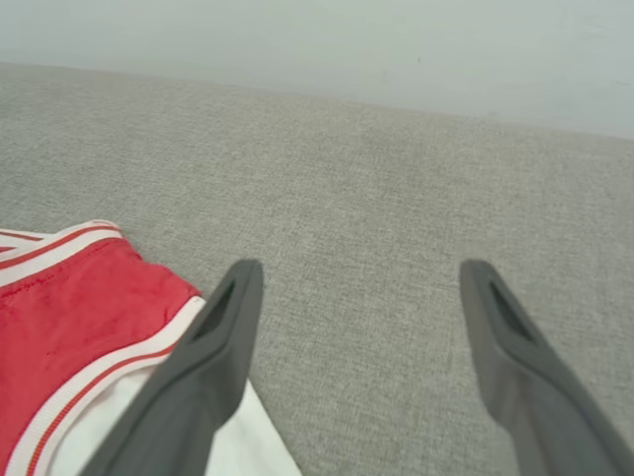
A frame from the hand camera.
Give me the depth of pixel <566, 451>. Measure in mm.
approximately 65 millimetres
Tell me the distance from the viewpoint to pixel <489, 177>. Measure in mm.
approximately 308 millimetres
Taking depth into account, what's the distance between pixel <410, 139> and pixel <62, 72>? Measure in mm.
approximately 342 millimetres
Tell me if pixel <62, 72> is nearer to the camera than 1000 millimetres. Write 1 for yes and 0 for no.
1
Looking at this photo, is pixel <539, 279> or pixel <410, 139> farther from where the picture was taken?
pixel <410, 139>
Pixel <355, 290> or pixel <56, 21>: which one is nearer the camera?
pixel <355, 290>
